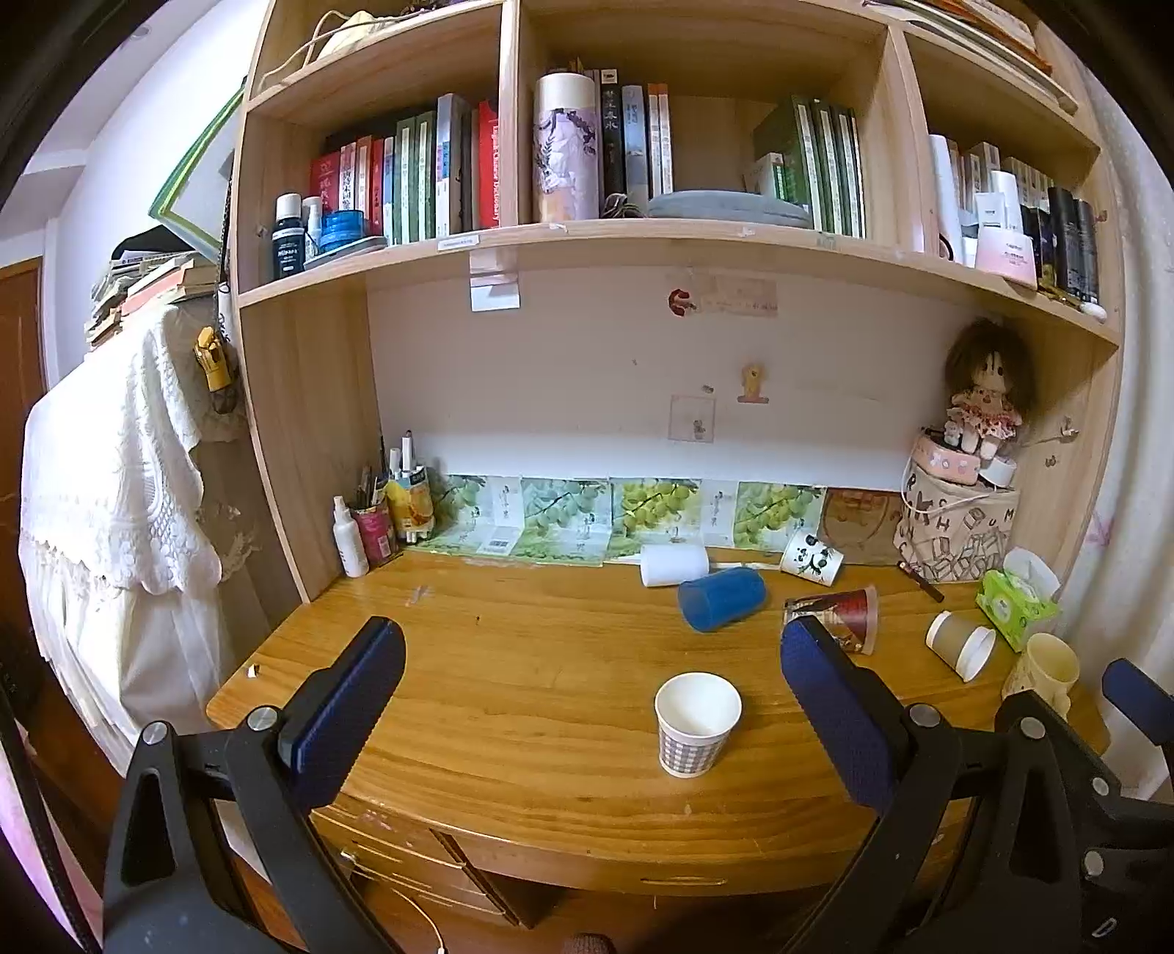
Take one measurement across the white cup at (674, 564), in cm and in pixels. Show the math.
Physical size: about 10.1 cm
Endpoints: (640, 566), (710, 562)
Apparent size = sqrt((710 - 640)^2 + (566 - 562)^2) = 70 px
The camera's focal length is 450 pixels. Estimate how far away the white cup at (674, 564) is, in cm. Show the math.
Distance from the camera = focal length * physical size / apparent size = 450 * 10.1 / 70 = 64.9 cm
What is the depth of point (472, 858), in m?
0.358
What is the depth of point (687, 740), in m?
0.316
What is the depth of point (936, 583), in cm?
56.9
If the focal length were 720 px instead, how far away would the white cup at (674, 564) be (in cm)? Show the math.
Distance from the camera = focal length * physical size / apparent size = 720 * 10.1 / 70 = 103.9 cm
